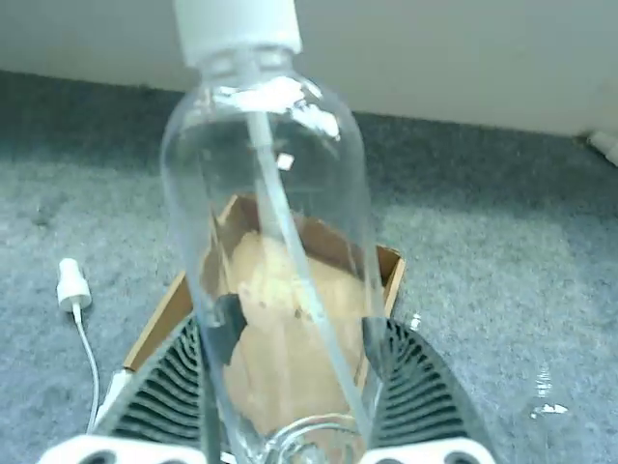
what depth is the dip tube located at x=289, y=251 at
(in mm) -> 95mm
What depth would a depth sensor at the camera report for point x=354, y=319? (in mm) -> 103mm
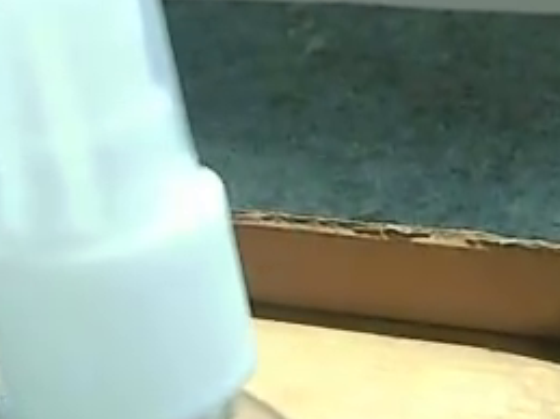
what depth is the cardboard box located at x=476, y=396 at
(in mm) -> 307mm
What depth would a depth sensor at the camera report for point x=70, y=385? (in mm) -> 83mm
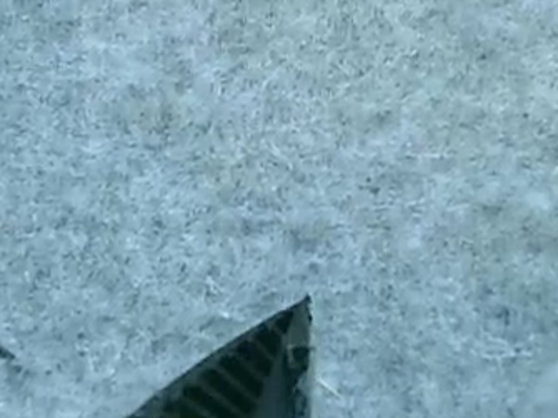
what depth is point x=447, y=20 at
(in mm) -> 150mm
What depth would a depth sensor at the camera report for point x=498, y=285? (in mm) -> 136mm
